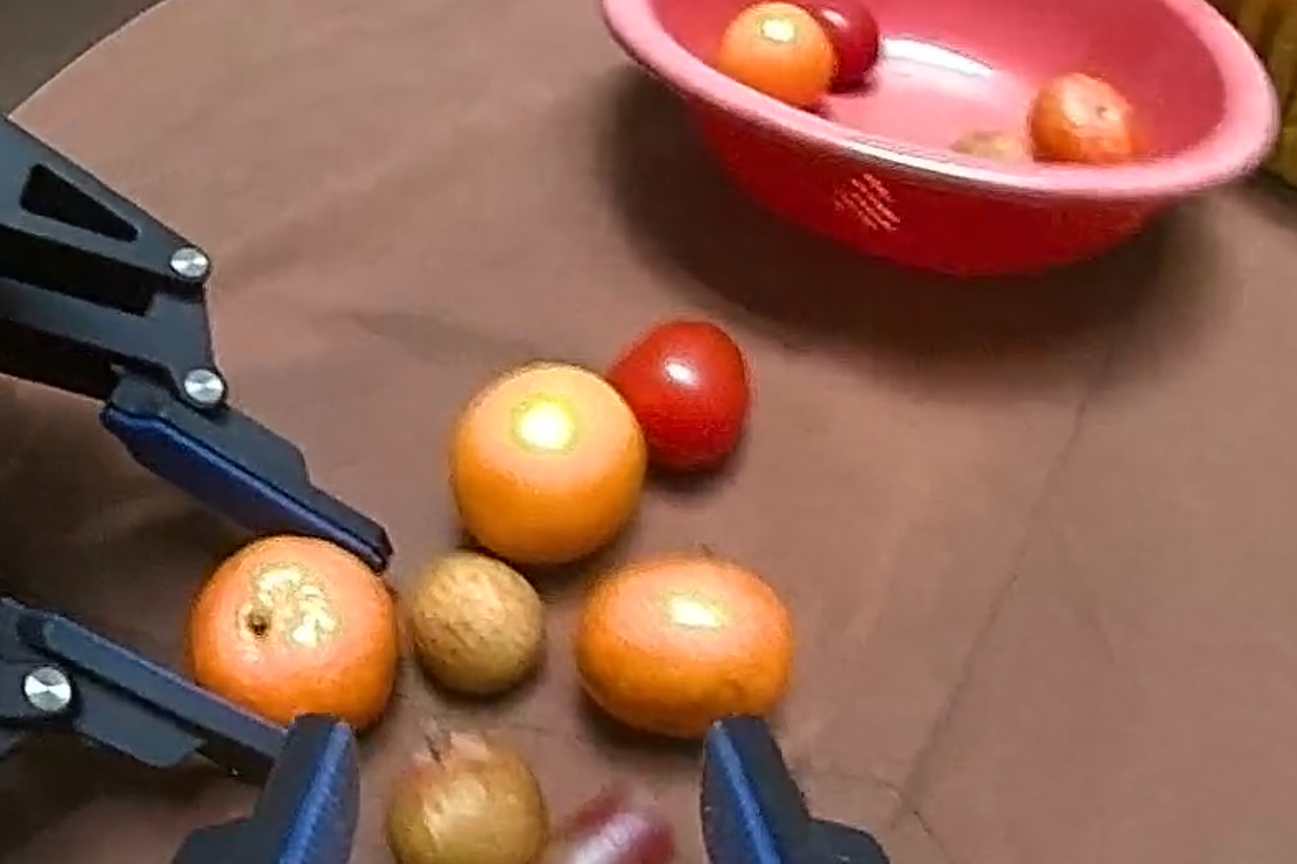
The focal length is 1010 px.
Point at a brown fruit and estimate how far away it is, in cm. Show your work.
Location: (468, 810)
Endpoints: (387, 814), (547, 814)
Size in pixels = 547 - 387 = 160 px
Real size ≈ 2.6 cm
Distance = focal length * real size / size in pixels = 1010 * 2.6 / 160 = 16.4 cm
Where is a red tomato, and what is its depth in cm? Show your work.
Location: (678, 379)
Endpoints: (655, 328), (725, 455)
Size in pixels = sqrt((725 - 655)^2 + (455 - 328)^2) = 145 px
Real size ≈ 3.0 cm
Distance = focal length * real size / size in pixels = 1010 * 3.0 / 145 = 20.9 cm
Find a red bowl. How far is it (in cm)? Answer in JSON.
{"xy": [990, 0], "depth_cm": 29.7}
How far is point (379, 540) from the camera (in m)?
0.194
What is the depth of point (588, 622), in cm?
17.2
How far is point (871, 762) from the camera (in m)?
0.173
